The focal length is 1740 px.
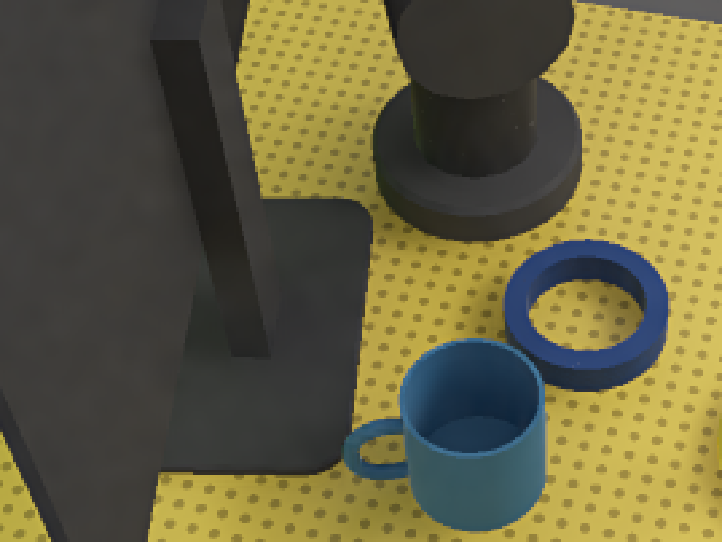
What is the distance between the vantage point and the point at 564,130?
1.168 m

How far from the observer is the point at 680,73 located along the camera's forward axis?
4.073 feet

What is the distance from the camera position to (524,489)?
39.34 inches

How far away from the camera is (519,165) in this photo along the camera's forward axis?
1.152 metres

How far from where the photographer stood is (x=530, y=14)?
40.19 inches

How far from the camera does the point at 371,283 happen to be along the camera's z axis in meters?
1.145

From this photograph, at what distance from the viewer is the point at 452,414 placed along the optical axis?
105.8cm

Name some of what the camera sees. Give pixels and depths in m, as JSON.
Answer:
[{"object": "mug", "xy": [465, 417], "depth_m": 1.064}, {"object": "monitor", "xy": [122, 140], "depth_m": 0.851}]

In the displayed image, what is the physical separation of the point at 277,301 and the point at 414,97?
0.521ft

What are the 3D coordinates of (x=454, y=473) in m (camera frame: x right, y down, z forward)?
(0.053, 0.114, 0.971)

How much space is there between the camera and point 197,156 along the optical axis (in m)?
0.962

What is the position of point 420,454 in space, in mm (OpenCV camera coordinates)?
(33, 104, 978)
